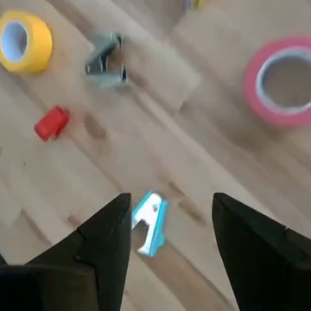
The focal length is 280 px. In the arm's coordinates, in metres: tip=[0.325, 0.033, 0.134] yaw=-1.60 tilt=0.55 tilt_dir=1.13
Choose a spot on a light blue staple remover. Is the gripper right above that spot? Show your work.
Light blue staple remover: pixel (148, 222)
Where the gripper would land: (247, 155)
Offset right in the picture ≈ -0.090 m
Offset up in the picture ≈ -0.074 m
Picture right, in the arm's axes = (cos(yaw), sin(yaw)) = (cos(-1.60), sin(-1.60)) = (-0.029, -1.000)
Picture up, in the arm's axes = (-sin(yaw), cos(yaw)) = (1.000, -0.029)
Move = offset right × picture right + offset up × picture up = -0.090 × (-0.029, -1.000) + (-0.074) × (1.000, -0.029) = (-0.071, 0.092) m
Target = tip + move = (0.325, 0.033) + (-0.071, 0.092) = (0.254, 0.125) m
Length of the move = √((-0.071)² + 0.092²) = 0.116 m
Lined up (within 0.02 m)? 0.116 ≥ 0.02, so no
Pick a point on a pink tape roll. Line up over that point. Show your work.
Pink tape roll: pixel (293, 78)
Where the gripper would land: (247, 155)
Offset right in the picture ≈ 0.030 m
Offset up in the picture ≈ 0.062 m
Picture right, in the arm's axes = (cos(yaw), sin(yaw)) = (cos(-1.60), sin(-1.60)) = (-0.029, -1.000)
Picture up, in the arm's axes = (-sin(yaw), cos(yaw)) = (1.000, -0.029)
Move = offset right × picture right + offset up × picture up = 0.030 × (-0.029, -1.000) + 0.062 × (1.000, -0.029) = (0.061, -0.032) m
Target = tip + move = (0.325, 0.033) + (0.061, -0.032) = (0.386, 0.001) m
Length of the move = √(0.061² + (-0.032)²) = 0.069 m
Lined up to begin with (within 0.02 m)? 0.069 ≥ 0.02, so no
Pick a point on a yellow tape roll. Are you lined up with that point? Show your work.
Yellow tape roll: pixel (24, 41)
Where the gripper would land: (247, 155)
Offset right in the picture ≈ -0.240 m
Offset up in the picture ≈ 0.115 m
Picture right, in the arm's axes = (cos(yaw), sin(yaw)) = (cos(-1.60), sin(-1.60)) = (-0.029, -1.000)
Picture up, in the arm's axes = (-sin(yaw), cos(yaw)) = (1.000, -0.029)
Move = offset right × picture right + offset up × picture up = -0.240 × (-0.029, -1.000) + 0.115 × (1.000, -0.029) = (0.122, 0.237) m
Target = tip + move = (0.325, 0.033) + (0.122, 0.237) = (0.447, 0.270) m
Length of the move = √(0.122² + 0.237²) = 0.267 m
Lined up (within 0.02 m)? 0.267 ≥ 0.02, so no
